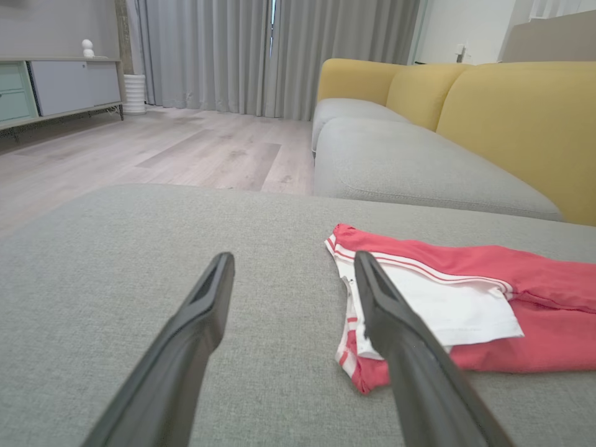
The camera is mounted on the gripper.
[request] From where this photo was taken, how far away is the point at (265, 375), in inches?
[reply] 7.7 inches from the camera.
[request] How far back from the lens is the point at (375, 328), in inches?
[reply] The point at (375, 328) sits about 3.5 inches away.
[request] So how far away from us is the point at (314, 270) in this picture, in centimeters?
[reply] 30.0 centimeters or so.
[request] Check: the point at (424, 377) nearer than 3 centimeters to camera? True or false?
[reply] false
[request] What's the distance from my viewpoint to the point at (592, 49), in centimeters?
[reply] It's about 105.9 centimeters away.
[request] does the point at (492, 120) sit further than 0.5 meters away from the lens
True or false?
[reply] true
